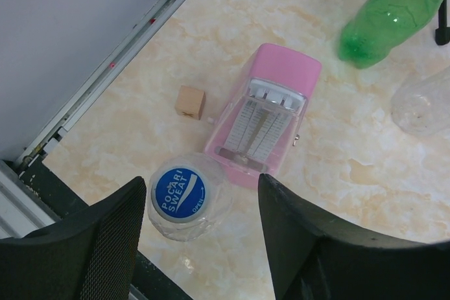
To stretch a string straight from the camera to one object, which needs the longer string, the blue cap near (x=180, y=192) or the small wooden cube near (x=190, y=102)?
the small wooden cube

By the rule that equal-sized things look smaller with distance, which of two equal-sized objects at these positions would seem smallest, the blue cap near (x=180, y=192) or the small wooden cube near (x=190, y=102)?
the small wooden cube

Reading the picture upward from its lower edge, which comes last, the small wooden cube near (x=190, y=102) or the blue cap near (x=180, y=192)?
the small wooden cube

